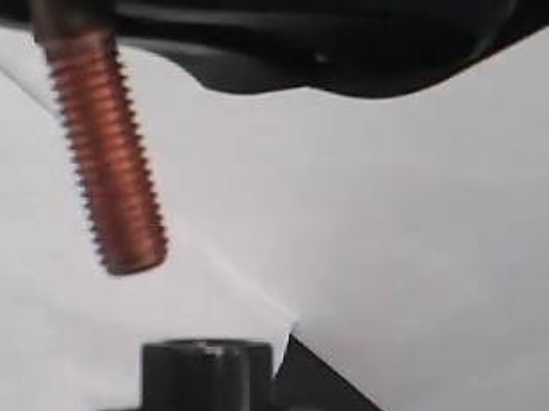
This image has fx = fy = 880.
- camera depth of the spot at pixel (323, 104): 778 millimeters.
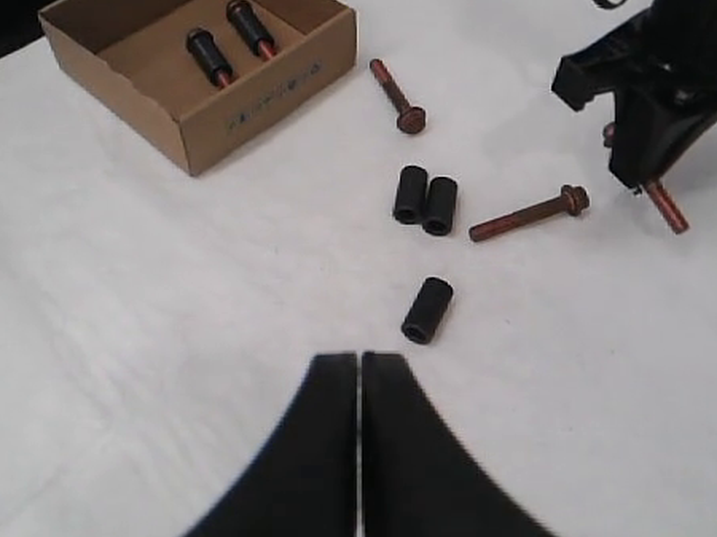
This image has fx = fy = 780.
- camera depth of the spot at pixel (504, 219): 477 millimeters.
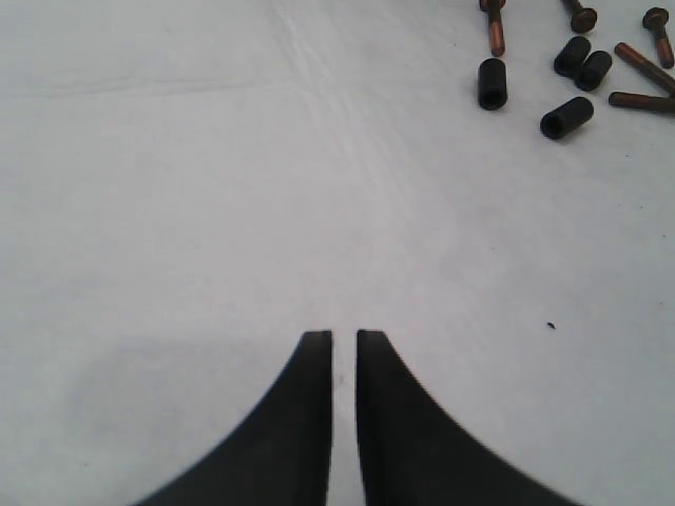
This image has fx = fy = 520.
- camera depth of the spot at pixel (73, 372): 194 millimeters.
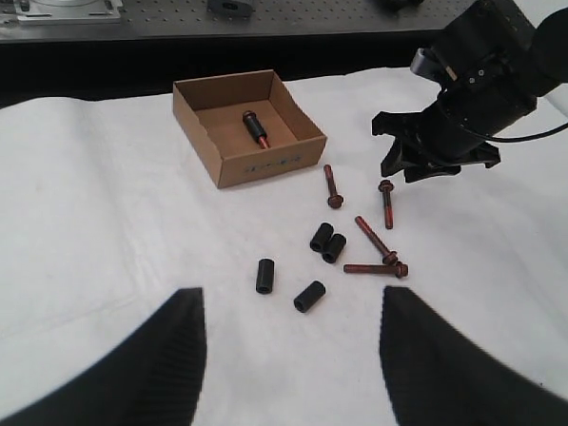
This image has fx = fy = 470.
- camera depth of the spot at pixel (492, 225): 652 millimeters.
